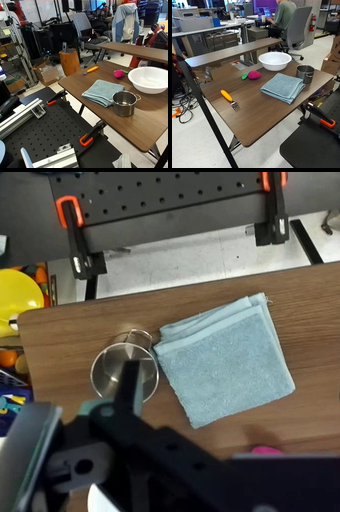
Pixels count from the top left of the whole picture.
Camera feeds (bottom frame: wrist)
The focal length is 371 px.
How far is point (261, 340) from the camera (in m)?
0.56
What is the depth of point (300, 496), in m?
0.08
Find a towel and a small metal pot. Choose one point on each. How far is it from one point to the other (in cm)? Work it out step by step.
Towel: at (228, 365), depth ≈ 57.3 cm
Small metal pot: at (108, 367), depth ≈ 59.1 cm
Gap in the image plane ≈ 18.8 cm
Depth gap = 59.1 − 57.3 = 1.8 cm
Total distance = √(gap in the image plane² + depth gap²) = √(18.8² + 1.8²) = 18.9 cm
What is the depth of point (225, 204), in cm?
52.2
